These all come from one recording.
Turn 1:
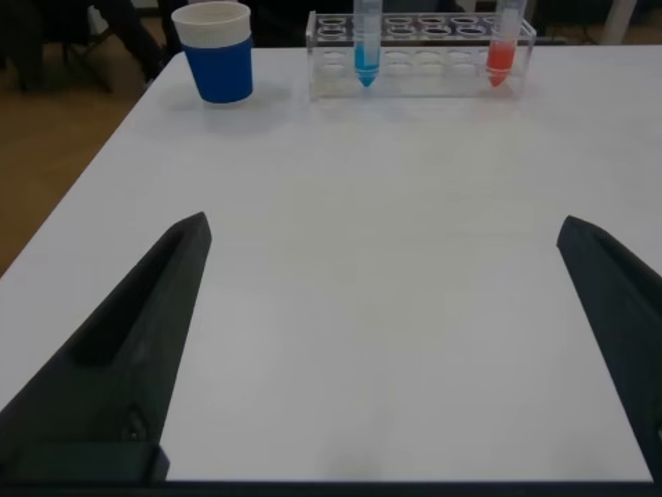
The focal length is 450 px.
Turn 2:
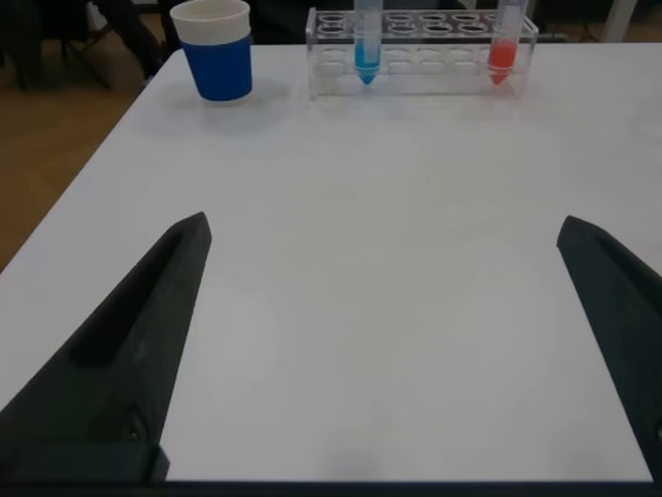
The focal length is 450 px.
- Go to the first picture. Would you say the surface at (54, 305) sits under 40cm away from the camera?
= Yes.
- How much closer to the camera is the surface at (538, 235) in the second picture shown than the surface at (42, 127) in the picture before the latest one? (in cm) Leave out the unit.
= 167.0
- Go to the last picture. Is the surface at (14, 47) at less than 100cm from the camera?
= No.
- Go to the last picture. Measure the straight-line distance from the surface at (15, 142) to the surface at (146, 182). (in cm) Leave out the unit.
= 192.0
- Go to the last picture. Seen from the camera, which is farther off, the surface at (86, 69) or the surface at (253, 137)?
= surface at (86, 69)
